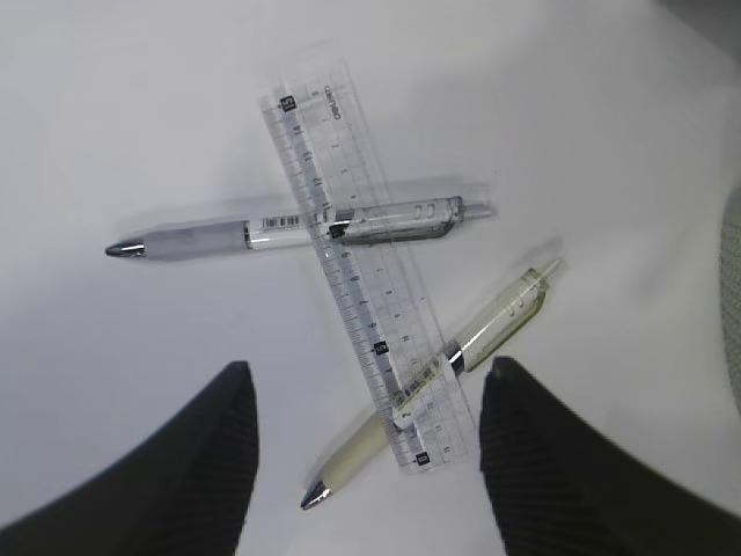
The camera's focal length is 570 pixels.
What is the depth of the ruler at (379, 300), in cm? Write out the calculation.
Actual span ≈ 16.9 cm
Opposite edges: (299, 77), (439, 465)
Span in pixels = √((439 − 299)² + (465 − 77)²) = 412 px
Distance from the camera = focal length × actual span ÷ span in pixels = 570 × 16.9 ÷ 412 = 23.4 cm
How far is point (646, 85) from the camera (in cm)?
22.3
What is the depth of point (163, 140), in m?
0.221
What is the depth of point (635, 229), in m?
0.232
